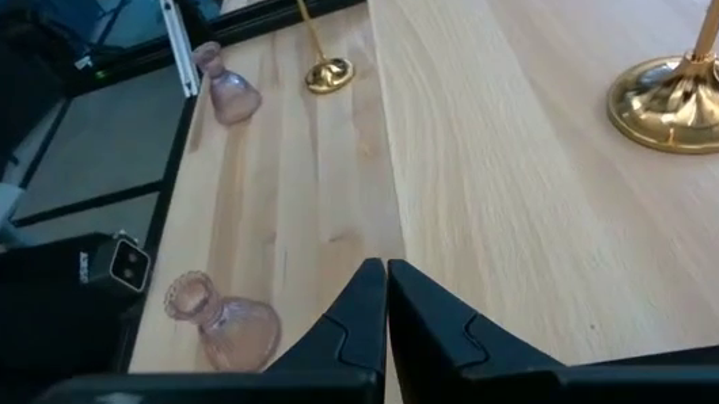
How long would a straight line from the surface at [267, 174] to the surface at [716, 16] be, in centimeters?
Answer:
40.7 centimeters
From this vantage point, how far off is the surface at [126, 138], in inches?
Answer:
Depth: 87.4 inches.
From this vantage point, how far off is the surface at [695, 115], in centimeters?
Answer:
20.4 centimeters from the camera.
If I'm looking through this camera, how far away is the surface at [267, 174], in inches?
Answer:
Maybe 19.7 inches.
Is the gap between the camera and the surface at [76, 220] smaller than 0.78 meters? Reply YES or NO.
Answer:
NO
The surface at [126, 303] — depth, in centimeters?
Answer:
It's 42.9 centimeters away.
